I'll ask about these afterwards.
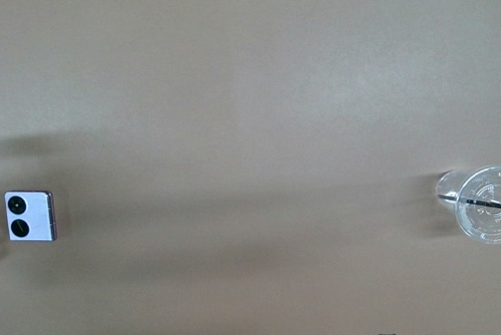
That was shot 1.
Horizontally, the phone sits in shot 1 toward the left.
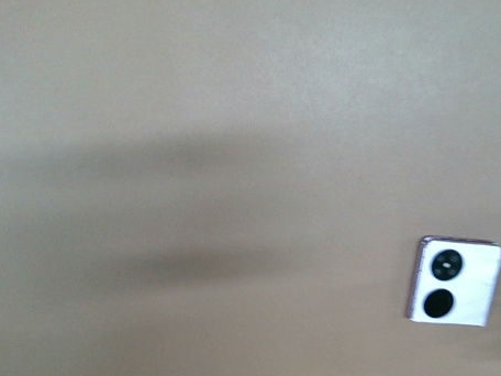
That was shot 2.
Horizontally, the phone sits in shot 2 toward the right.
